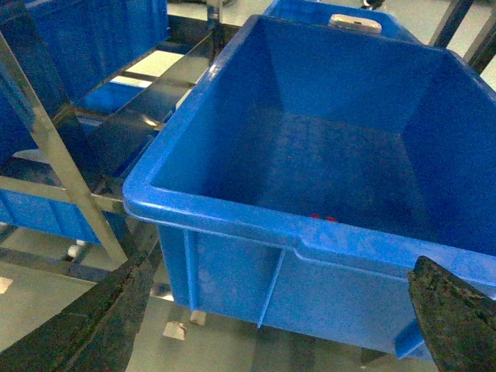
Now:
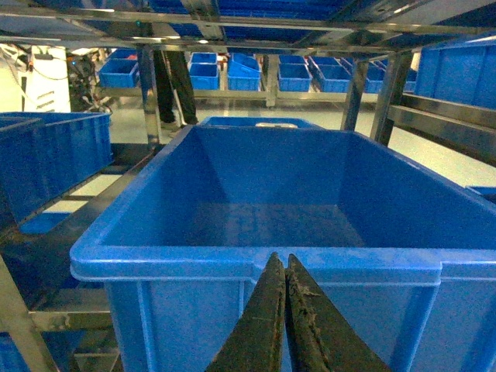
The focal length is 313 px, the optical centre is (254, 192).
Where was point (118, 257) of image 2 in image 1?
[166, 204]
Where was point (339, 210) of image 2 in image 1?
[401, 141]
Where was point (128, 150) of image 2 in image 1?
[185, 26]
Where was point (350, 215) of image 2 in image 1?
[412, 151]
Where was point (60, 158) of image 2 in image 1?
[116, 31]
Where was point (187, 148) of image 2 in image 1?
[249, 47]
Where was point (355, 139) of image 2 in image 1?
[448, 63]
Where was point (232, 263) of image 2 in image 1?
[277, 233]
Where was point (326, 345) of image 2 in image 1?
on the gripper
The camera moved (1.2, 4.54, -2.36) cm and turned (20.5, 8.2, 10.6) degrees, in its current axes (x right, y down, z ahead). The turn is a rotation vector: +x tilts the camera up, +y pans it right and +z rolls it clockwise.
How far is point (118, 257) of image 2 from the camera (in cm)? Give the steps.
Same point in image 1: (166, 204)
Lens distortion: small
With the camera's turn undone = (166, 204) rotated by (-20.5, -8.2, -10.6) degrees = (120, 351)
Disparity in y = 351 − 257 = 94 px
Pixels from centre = 351 − 192 = 159 px
Depth = (focal length × move down − pixels from centre × move ahead) / disparity = (313 × 4.54 − 159 × (-2.36)) / 94 = (1421.02 − (-375.24)) / 94 = 1796.26 / 94 = 19.1 cm
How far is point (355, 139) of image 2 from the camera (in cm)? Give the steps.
Same point in image 1: (448, 63)
Lens distortion: small
With the camera's turn undone = (448, 63) rotated by (-20.5, -8.2, -10.6) degrees = (364, 161)
Disparity in y = 161 − 139 = 22 px
Pixels from centre = 161 − 192 = -31 px
Depth = (focal length × move down − pixels from centre × move ahead) / disparity = (313 × 4.54 − (-31) × (-2.36)) / 22 = (1421.02 − 73.16) / 22 = 1347.86 / 22 = 61.3 cm
